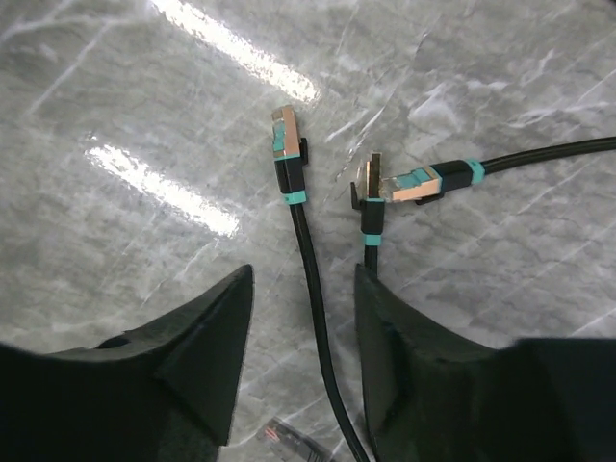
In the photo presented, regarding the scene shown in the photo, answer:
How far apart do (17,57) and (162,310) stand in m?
0.137

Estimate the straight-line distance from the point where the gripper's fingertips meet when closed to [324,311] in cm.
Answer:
5.3

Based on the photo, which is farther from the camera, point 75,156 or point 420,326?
point 75,156

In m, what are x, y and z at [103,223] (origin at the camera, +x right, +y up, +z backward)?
(-0.106, 0.002, -0.188)

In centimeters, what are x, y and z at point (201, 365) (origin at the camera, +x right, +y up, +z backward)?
(-2.6, -3.1, -8.6)

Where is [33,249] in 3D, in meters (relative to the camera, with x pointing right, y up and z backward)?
(-0.144, -0.011, -0.191)

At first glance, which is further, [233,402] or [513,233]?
[513,233]

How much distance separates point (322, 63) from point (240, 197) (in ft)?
0.242

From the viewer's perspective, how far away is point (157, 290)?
19.5cm

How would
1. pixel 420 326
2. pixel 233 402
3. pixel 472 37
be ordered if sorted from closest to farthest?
pixel 420 326
pixel 233 402
pixel 472 37

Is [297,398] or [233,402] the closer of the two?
[233,402]

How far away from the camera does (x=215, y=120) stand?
0.585 ft

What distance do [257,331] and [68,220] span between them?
11.0 cm

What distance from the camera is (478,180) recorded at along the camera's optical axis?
0.167 m

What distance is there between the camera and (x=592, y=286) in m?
0.191

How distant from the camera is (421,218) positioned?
0.186 m

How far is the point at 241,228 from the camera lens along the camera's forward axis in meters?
0.188

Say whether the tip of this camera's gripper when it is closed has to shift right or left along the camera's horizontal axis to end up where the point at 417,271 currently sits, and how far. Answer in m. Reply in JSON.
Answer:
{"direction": "right", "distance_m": 0.057}

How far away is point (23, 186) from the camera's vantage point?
18.5cm

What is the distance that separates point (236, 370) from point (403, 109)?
5.24 inches

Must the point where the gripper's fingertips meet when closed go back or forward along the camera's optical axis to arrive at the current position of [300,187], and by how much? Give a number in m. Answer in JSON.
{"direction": "forward", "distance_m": 0.024}

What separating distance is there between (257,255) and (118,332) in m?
0.086

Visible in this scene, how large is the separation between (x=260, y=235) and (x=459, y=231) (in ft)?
0.323

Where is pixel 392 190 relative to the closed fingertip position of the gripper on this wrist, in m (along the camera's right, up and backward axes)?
(0.038, 0.035, -0.011)

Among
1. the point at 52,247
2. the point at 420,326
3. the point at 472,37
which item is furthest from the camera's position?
the point at 52,247

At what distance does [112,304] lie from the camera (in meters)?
0.196

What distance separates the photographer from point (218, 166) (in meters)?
0.182
